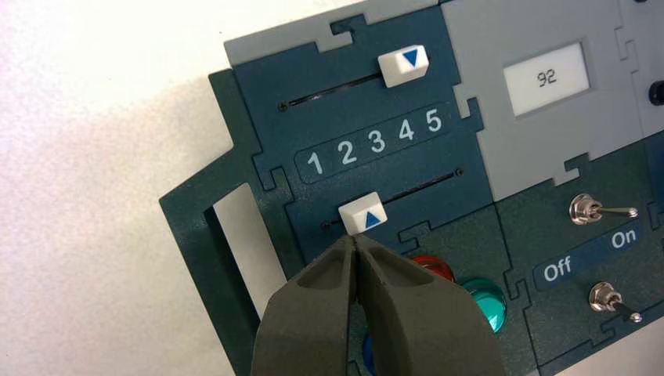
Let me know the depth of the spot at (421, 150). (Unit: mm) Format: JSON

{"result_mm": 162}

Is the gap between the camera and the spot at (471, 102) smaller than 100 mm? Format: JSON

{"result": false}

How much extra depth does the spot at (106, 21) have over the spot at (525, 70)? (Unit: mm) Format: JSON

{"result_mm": 33}

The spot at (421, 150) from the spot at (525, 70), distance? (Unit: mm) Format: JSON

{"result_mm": 70}

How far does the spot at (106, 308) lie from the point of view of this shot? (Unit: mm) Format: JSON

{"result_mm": 220}

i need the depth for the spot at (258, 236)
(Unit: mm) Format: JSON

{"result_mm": 234}

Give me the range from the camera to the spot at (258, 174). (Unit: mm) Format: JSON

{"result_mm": 147}

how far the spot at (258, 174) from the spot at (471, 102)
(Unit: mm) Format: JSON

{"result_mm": 109}

